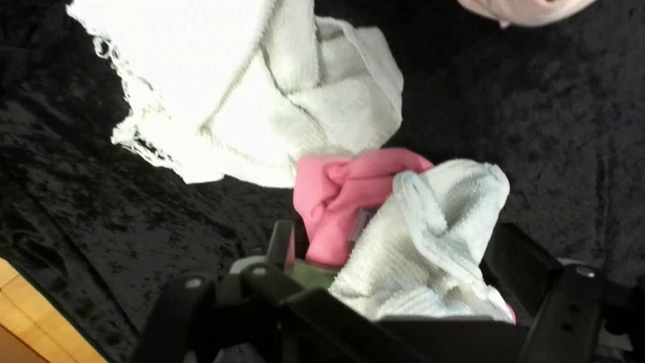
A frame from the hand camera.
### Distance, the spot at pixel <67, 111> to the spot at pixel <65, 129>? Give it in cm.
About 1.9cm.

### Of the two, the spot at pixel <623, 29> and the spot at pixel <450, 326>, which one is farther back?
The spot at pixel <623, 29>.

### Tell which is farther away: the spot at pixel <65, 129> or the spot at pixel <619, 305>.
The spot at pixel <65, 129>.

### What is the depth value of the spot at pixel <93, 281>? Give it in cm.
About 41.1cm.

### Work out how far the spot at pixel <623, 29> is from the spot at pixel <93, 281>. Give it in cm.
About 56.4cm.

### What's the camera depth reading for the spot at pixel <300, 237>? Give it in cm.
About 38.4cm.

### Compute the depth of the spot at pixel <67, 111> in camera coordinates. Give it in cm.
About 36.0cm.

